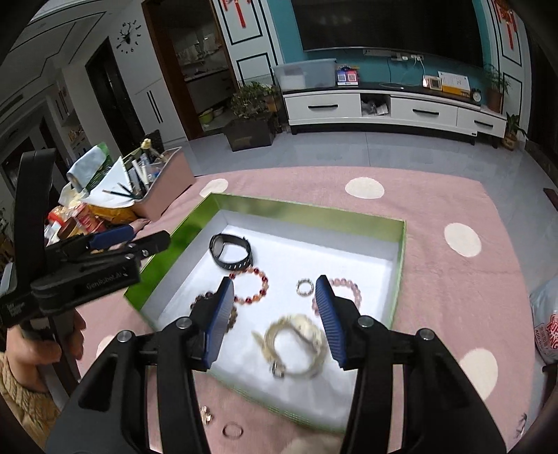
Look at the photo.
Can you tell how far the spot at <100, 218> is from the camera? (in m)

0.407

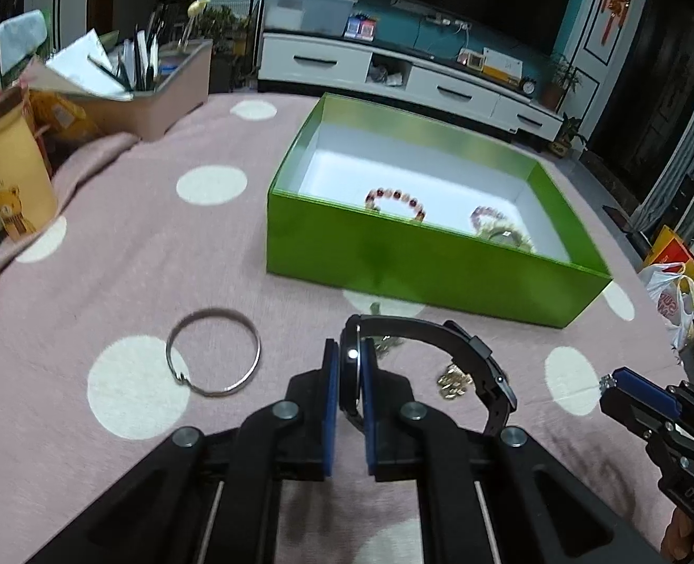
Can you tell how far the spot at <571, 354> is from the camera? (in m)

0.241

